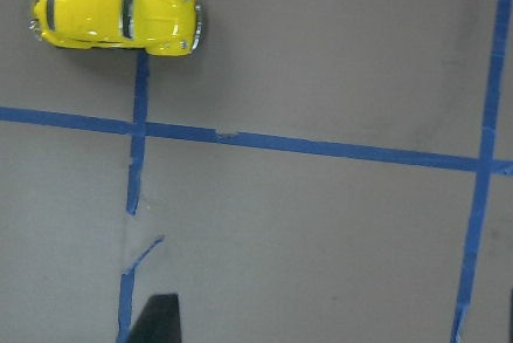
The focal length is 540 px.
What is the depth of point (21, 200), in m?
0.398
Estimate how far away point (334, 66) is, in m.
0.380
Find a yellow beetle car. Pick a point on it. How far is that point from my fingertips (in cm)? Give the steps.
Where the fingertips would meet: at (342, 306), depth: about 16.0 cm
Yellow beetle car: at (82, 13), depth: about 34.2 cm
Ahead = object depth - fingertip depth = 34.2 - 16.0 = 18.2 cm
Right of the fingertips: about -15.2 cm
Down from the fingertips: about -11.7 cm
Total distance = sqrt(ahead^2 + right^2 + down^2) = sqrt(18.2^2 + (-15.2)^2 + (-11.7)^2) = 26.4 cm
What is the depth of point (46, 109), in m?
0.389
